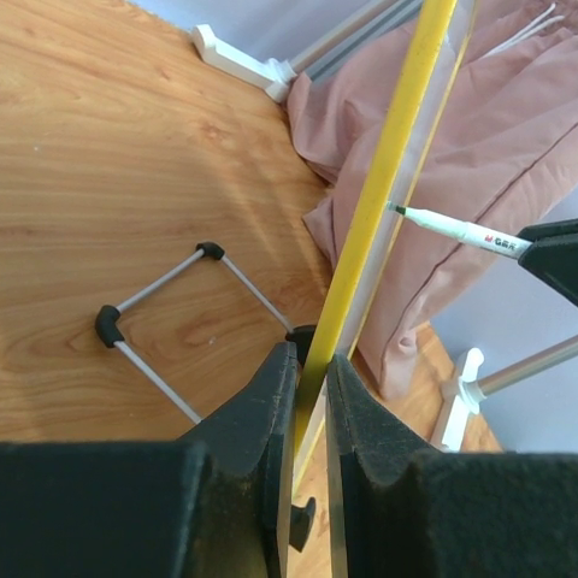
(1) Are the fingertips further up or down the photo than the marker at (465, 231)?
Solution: In the photo, the fingertips appear further down.
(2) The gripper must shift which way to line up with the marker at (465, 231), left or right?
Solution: Right, that's it.
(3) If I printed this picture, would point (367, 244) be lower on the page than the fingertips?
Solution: No.
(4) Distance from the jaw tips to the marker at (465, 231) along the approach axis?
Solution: Roughly 9.5 cm ahead of the tips.
